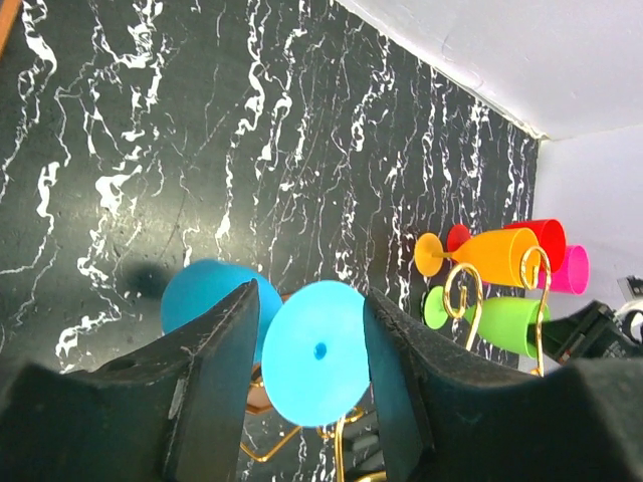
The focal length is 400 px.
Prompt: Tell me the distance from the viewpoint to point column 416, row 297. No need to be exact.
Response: About 655 millimeters

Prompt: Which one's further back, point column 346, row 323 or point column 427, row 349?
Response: Point column 346, row 323

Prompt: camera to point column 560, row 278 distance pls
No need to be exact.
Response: About 626 millimeters

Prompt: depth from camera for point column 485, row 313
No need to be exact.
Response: About 562 millimeters

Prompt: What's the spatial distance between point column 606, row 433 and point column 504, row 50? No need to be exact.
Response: About 769 millimeters

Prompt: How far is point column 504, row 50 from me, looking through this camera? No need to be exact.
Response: About 653 millimeters

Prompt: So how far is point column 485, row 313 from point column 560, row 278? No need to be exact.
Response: About 168 millimeters

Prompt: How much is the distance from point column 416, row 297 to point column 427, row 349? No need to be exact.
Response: About 592 millimeters

